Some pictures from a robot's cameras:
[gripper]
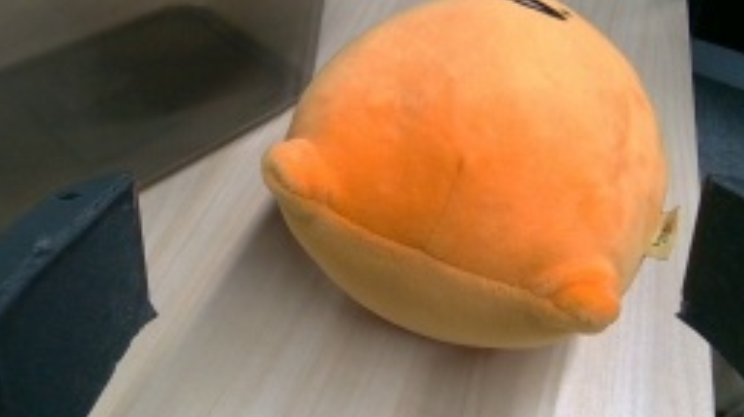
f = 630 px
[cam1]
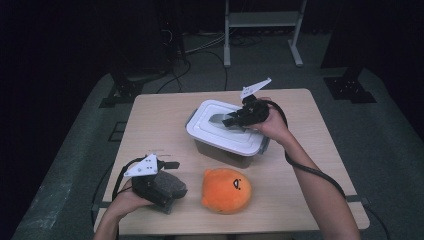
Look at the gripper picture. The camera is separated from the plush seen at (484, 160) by 6.8 inches.
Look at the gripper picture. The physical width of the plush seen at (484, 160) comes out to 4.5 inches.
